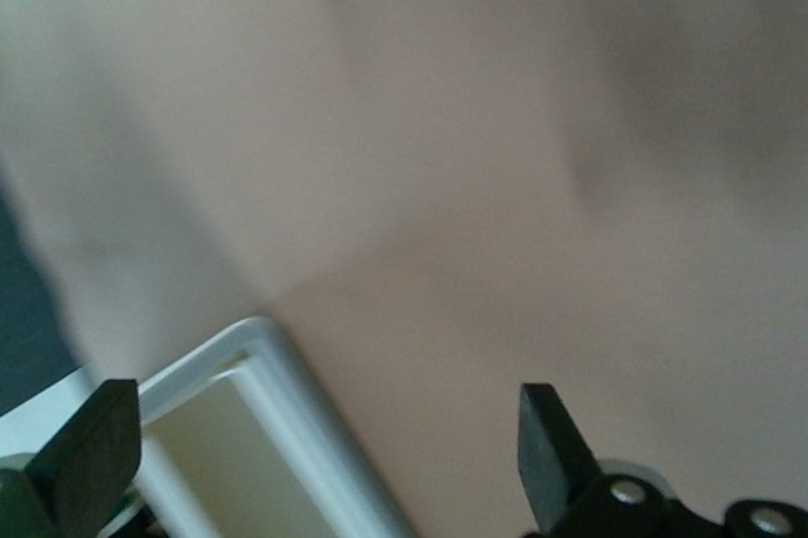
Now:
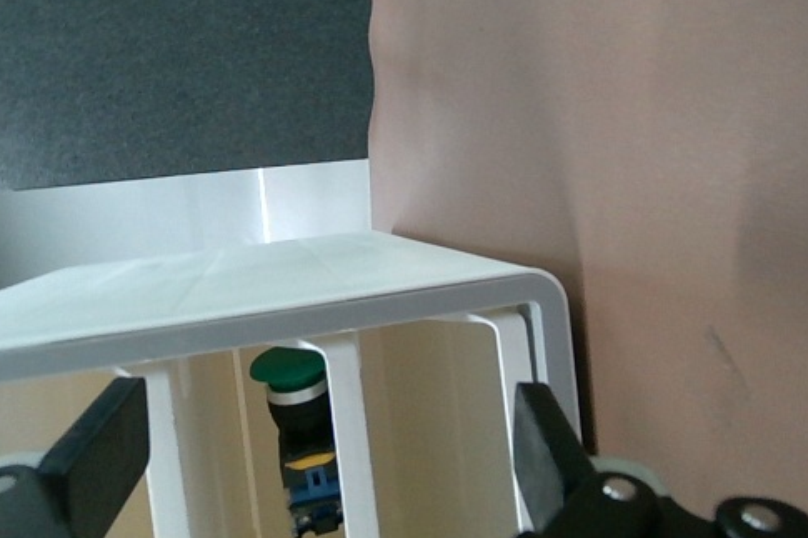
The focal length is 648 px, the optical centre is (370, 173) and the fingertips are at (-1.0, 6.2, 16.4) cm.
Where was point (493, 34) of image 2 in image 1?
[143, 191]
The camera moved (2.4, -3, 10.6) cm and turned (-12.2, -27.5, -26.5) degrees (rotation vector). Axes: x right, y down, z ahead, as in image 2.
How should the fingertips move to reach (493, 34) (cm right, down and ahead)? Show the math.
Same point in image 1: (143, 191)
Lens distortion: small, but the parallax is too slight for a reliable depth
Depth by eye ≈ 31.2 cm
Right of the camera = (x - centre x) * depth / focal length = (493 - 370) * 31.2 / 648 = 5.9 cm
Down from the camera = (y - centre y) * depth / focal length = (34 - 173) * 31.2 / 648 = -6.7 cm
Offset = (right, down, depth) - fingertips = (5.9, -6.7, 31.2) - (-1.0, 6.2, 16.4) = (6.9, -12.9, 14.8) cm
Is that point where the fingertips would close? no
